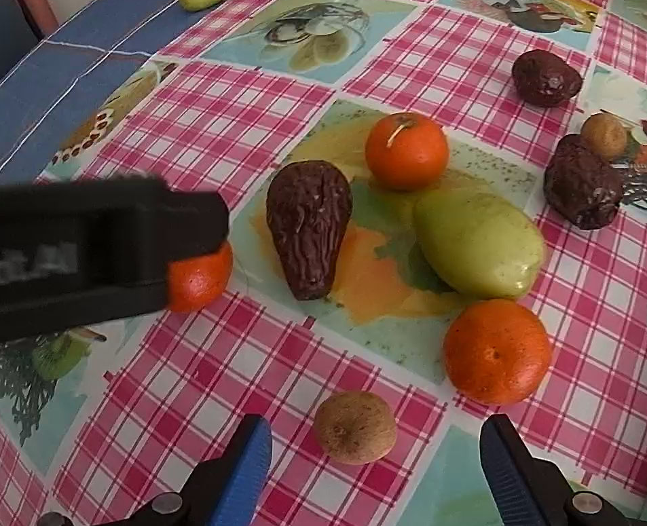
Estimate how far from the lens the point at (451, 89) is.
0.213 m
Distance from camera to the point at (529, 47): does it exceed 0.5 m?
no
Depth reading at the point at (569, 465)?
0.118 m
